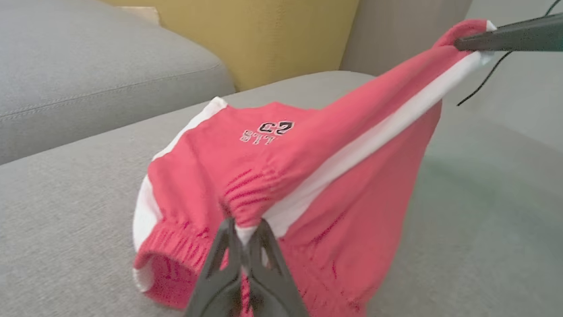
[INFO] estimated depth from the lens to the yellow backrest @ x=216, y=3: 74.0 centimeters
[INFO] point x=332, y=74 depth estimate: 64.9 centimeters
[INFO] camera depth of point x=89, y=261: 18.8 centimeters
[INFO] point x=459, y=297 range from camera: 22.9 centimeters
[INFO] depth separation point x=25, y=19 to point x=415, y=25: 18.0 centimeters
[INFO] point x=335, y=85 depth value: 57.1 centimeters
